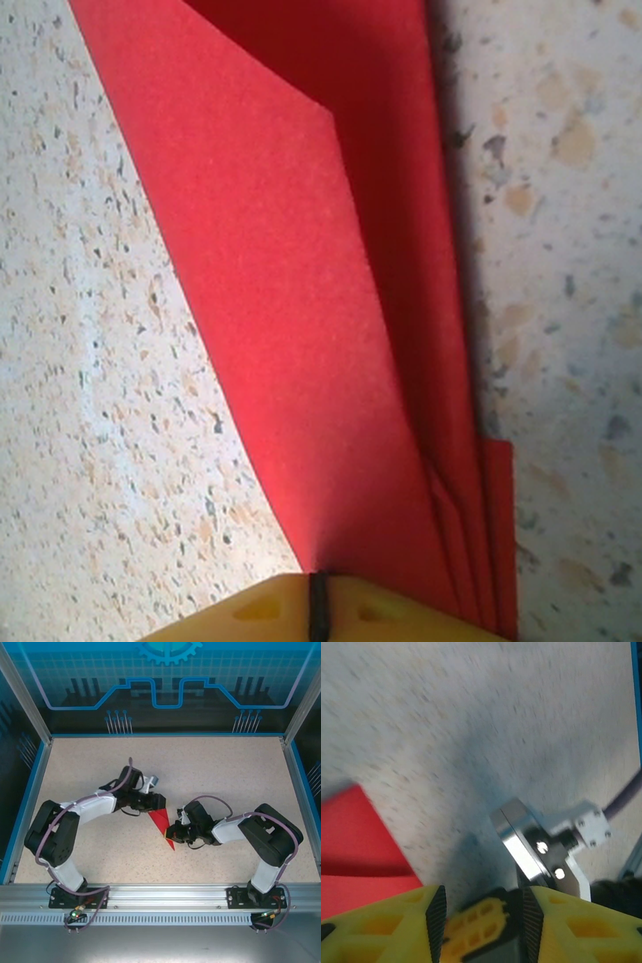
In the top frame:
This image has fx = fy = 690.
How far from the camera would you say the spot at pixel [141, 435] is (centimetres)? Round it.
14

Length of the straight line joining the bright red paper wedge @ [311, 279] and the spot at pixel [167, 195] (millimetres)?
34

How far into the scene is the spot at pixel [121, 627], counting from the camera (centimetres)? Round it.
17

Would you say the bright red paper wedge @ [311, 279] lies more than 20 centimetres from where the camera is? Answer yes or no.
no

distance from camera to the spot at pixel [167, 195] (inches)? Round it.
4

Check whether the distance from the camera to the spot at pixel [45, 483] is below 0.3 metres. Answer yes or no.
yes

